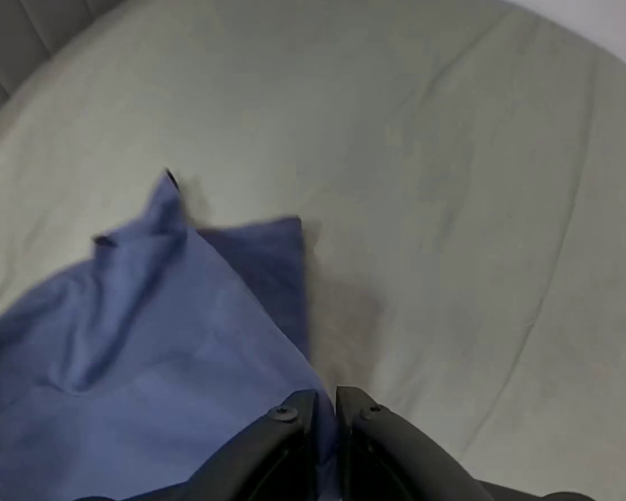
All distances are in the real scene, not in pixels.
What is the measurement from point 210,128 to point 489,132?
1.006 feet

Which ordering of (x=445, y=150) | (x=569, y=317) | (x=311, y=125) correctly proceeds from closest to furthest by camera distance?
(x=569, y=317) → (x=445, y=150) → (x=311, y=125)

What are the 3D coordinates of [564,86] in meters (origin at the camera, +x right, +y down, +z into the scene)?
(0.379, -0.254, 0.344)

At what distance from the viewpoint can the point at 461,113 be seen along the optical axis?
31.4 centimetres

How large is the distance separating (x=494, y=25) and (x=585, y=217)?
39.9cm

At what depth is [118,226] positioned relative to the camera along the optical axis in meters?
0.281

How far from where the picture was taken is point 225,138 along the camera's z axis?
1.033ft

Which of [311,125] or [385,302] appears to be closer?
[385,302]

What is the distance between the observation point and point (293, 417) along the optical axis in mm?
84

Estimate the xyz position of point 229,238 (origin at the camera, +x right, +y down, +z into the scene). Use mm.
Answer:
(-70, -10, 263)

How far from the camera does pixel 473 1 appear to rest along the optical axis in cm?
45.6

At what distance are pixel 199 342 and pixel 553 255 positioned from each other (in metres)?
0.319

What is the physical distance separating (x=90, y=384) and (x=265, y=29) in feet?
1.648

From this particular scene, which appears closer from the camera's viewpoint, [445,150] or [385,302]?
[385,302]

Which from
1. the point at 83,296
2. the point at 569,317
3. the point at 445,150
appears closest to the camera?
the point at 569,317

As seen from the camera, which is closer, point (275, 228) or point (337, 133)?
point (275, 228)

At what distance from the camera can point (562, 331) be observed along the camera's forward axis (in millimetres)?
215

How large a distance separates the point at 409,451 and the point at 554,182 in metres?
0.337

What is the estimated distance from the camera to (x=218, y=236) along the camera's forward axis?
10.44 inches

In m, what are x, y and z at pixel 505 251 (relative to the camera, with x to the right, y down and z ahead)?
(0.168, 0.001, 0.247)

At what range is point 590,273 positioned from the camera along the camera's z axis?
232 mm

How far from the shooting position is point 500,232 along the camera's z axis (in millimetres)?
254

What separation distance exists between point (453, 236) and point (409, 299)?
70mm
